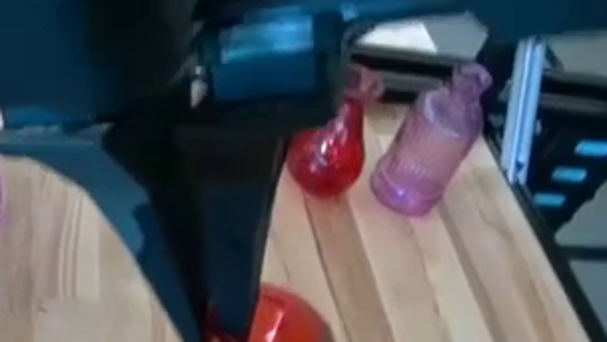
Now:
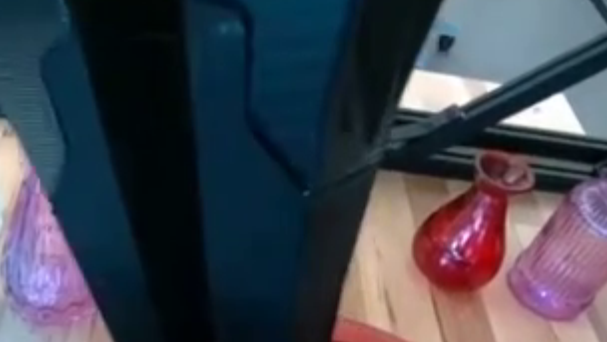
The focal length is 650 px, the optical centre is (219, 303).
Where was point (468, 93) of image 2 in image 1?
hidden
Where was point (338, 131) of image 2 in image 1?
moved
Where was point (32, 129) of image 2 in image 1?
moved
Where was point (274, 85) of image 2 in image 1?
moved
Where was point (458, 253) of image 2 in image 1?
[324, 159]
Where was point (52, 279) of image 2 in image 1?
out of view
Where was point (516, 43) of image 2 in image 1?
out of view
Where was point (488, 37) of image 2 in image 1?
out of view
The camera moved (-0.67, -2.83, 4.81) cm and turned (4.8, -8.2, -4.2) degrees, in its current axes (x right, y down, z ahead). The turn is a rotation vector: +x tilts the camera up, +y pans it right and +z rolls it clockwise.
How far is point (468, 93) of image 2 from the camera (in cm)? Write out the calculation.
Match in image 1: hidden, so can't triangulate
Depth by eye ≈ 68.7 cm
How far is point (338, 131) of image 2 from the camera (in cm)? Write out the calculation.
Match in image 1: it moved, so can't triangulate
Depth by eye ≈ 5.7 cm
